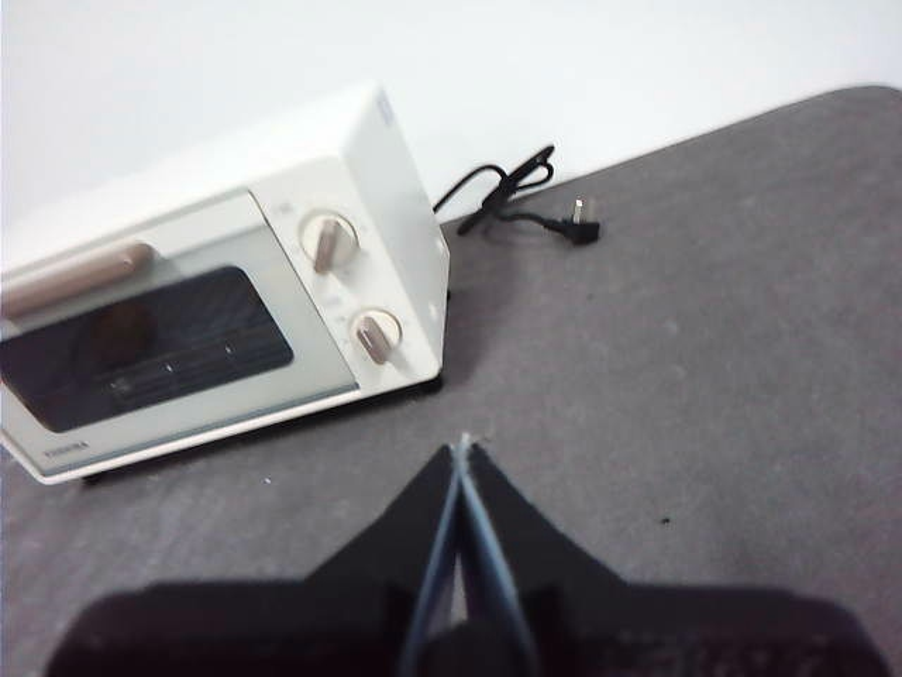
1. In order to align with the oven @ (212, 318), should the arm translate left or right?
Left.
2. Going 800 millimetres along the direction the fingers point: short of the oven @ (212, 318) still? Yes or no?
No.
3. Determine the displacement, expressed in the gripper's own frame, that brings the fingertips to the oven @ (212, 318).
175 millimetres left, then 77 millimetres down, then 307 millimetres forward.
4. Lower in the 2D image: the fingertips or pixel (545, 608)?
Pixel (545, 608).
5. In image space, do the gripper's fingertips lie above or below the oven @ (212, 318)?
Below.
